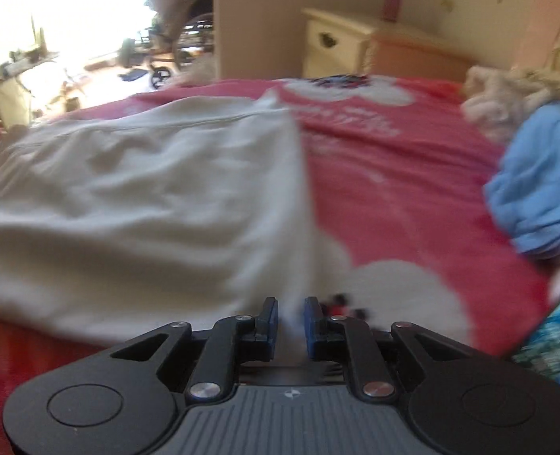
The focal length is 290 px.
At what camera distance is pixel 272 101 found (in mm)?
331

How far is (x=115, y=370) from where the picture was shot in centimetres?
5.8

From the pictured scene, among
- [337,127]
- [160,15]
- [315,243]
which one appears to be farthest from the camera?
[160,15]

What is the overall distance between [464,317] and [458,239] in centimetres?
7.8

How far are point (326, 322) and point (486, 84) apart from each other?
0.494 meters

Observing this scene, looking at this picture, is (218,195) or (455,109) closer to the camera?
(218,195)

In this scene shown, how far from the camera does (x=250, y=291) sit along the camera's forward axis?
17.5 cm

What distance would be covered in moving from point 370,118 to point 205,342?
1.165ft

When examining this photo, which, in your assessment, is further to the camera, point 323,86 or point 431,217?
point 323,86

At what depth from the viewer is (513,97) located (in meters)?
0.322

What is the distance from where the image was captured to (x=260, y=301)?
17.1 centimetres

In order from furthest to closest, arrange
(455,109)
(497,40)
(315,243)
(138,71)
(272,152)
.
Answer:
(138,71) → (497,40) → (455,109) → (272,152) → (315,243)

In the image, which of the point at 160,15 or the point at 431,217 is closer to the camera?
the point at 431,217

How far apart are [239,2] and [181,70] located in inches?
23.92

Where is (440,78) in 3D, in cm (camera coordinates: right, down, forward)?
(46.9, -44.6, 70.4)

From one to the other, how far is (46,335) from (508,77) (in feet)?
2.186

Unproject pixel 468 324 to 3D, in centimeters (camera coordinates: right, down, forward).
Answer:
(13.1, 6.8, 16.9)

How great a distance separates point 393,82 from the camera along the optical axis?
0.462 metres

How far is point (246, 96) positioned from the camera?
0.393 m

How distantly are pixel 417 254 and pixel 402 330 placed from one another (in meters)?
0.149

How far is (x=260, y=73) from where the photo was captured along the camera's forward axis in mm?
1287

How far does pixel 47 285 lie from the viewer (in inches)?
6.68

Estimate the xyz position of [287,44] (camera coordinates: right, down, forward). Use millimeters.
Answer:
(25, -848, 1192)
